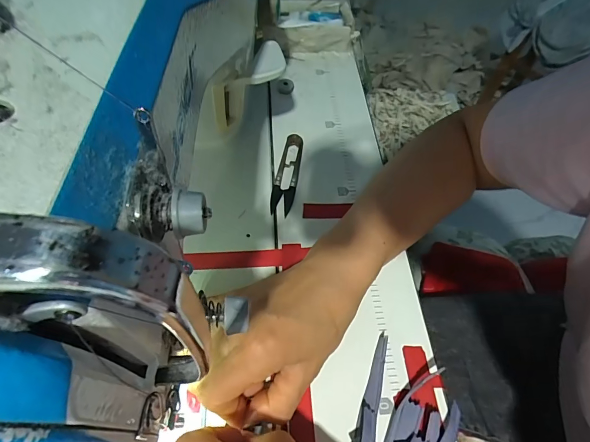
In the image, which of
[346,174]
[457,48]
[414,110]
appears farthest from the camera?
[457,48]

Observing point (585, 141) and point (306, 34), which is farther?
point (306, 34)

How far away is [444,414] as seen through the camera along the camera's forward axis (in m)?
0.26

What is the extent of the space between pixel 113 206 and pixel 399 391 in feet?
0.81

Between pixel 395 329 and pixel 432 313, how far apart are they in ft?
0.65

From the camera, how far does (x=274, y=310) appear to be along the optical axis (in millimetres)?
216

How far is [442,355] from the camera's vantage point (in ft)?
1.42

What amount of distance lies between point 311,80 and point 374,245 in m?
0.28

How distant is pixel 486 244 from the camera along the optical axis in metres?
0.61

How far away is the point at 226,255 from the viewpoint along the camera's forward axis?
313mm

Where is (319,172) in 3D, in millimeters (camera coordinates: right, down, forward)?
(26, -51, 371)

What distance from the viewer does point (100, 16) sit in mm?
309

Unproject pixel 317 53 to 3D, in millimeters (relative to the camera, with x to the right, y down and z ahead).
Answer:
(31, -231, 482)

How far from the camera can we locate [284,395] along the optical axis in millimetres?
227

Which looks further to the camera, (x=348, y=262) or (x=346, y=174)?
(x=346, y=174)

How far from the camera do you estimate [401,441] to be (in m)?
0.24

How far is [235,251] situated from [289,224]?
5.7 cm

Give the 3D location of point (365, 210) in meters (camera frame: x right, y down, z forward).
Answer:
(0.060, -0.009, 0.294)

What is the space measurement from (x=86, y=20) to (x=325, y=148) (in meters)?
0.26

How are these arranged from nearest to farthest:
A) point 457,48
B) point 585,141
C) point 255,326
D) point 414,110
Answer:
1. point 255,326
2. point 585,141
3. point 414,110
4. point 457,48

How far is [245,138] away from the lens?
0.39 metres

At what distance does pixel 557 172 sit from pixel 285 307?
23.2 centimetres

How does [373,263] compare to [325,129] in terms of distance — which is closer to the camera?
[373,263]
